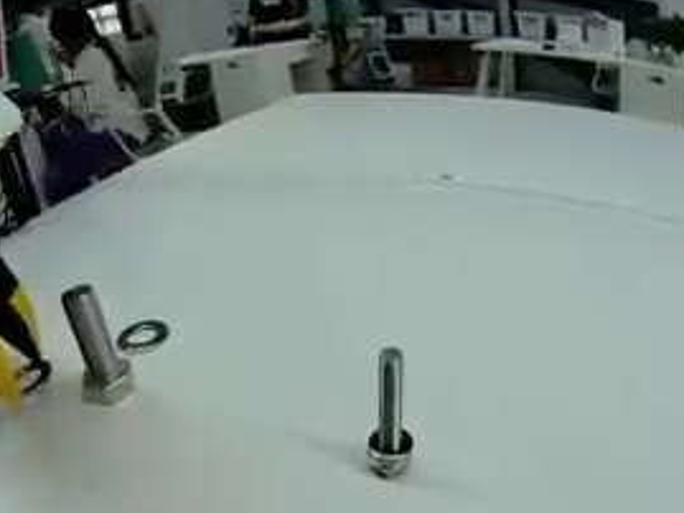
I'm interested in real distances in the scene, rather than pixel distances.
Give me the direct distance from the spot at 130,427 to the spot at 301,26.
446.8 centimeters.
Give me the direct distance from the spot at 308,504 to the spot at 519,389.
13.1 centimeters.
Give me the direct distance from the spot at 280,90 to the spot at 425,186.
323.9 centimeters.
The spot at 280,90 is how far from the camera?
358.8 centimeters.
What distance is the spot at 308,504 from the camera at?
21.2 centimeters.
